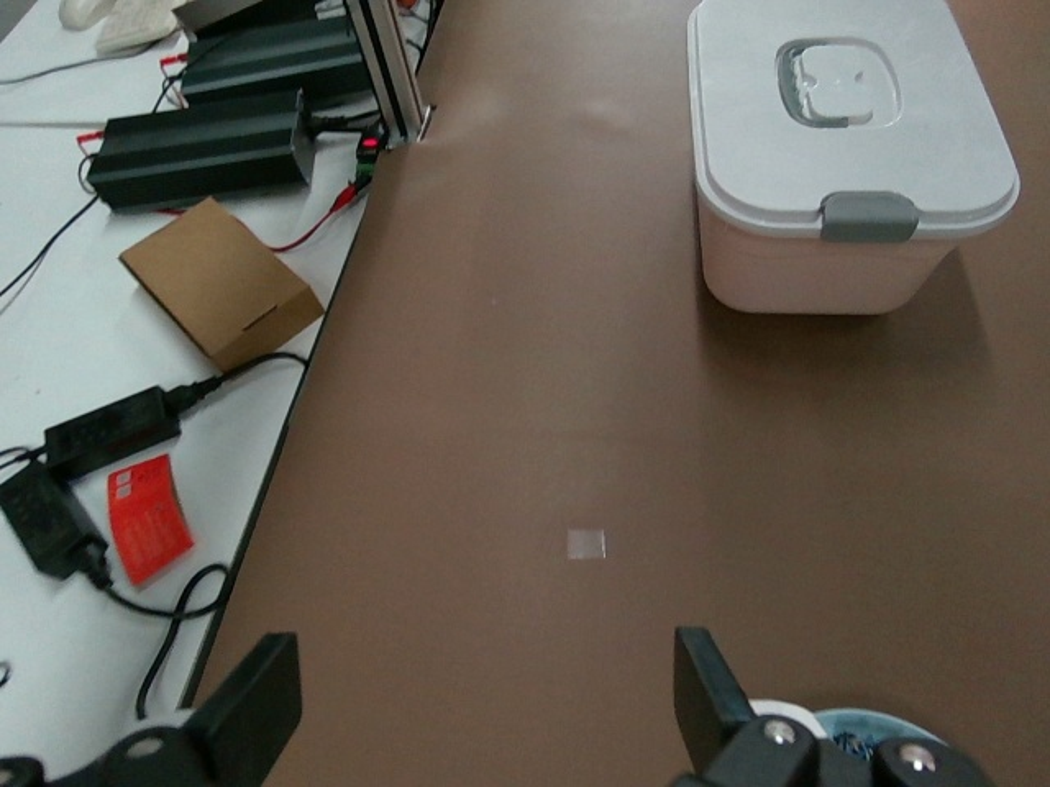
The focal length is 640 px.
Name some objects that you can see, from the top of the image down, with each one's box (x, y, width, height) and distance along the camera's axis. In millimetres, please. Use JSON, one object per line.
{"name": "black power adapter", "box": [180, 18, 192, 90], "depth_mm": 784}
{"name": "black power adapter", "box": [87, 90, 228, 122], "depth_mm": 727}
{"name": "brown cardboard box", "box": [121, 198, 202, 173], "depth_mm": 624}
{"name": "black power adapter", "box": [44, 387, 136, 92], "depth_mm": 578}
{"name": "red paper card", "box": [108, 454, 86, 131], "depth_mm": 544}
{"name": "black power adapter", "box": [0, 461, 108, 126], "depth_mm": 542}

